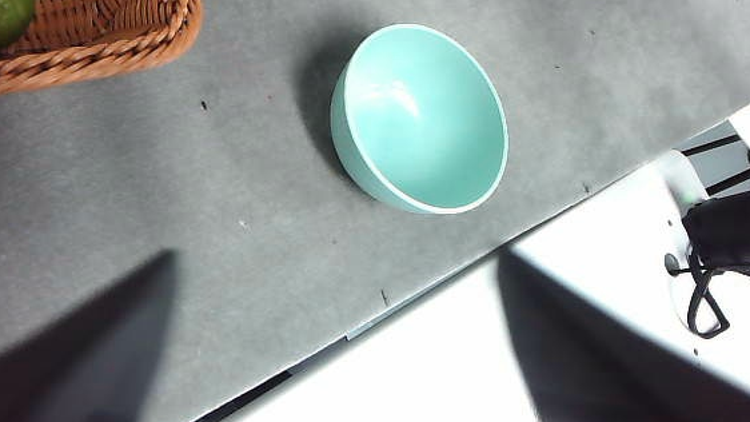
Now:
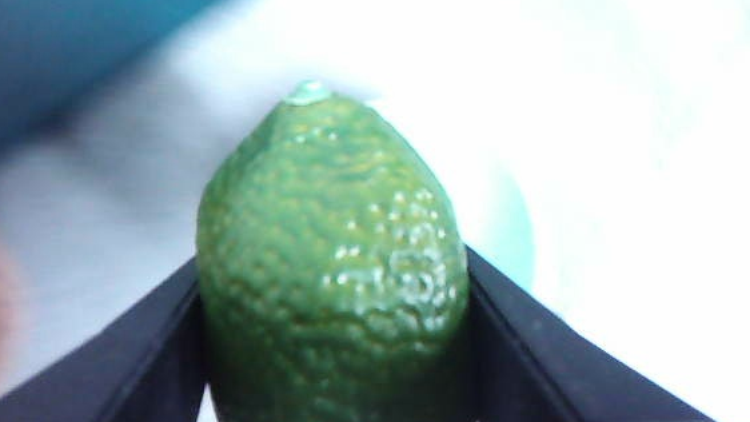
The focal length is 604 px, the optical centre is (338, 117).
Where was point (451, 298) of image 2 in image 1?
moved
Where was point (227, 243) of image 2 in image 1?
moved
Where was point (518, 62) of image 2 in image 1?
[504, 69]
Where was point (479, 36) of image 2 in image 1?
[483, 41]
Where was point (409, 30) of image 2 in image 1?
[438, 15]
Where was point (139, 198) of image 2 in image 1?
[240, 30]
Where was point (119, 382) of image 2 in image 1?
on the gripper
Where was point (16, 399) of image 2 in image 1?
on the gripper
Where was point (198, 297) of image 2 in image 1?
on the gripper
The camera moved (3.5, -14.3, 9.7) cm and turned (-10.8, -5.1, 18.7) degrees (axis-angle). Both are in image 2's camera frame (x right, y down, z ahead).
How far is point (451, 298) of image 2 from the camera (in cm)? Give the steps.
Match in image 1: it moved, so can't triangulate
Depth ~ 9.8 cm
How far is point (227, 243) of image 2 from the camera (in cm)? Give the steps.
Match in image 1: it moved, so can't triangulate
Depth ~ 9.8 cm
